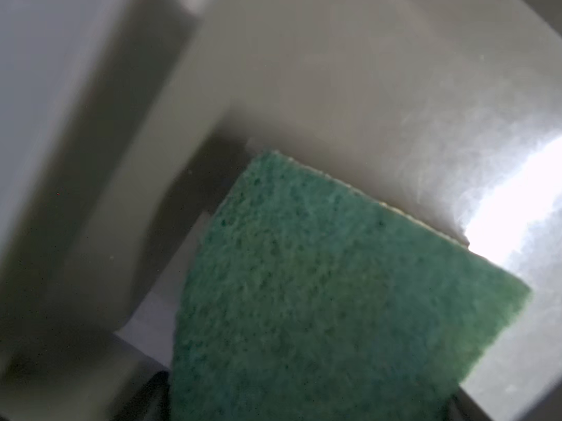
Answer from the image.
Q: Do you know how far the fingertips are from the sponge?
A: around 3.2 centimetres
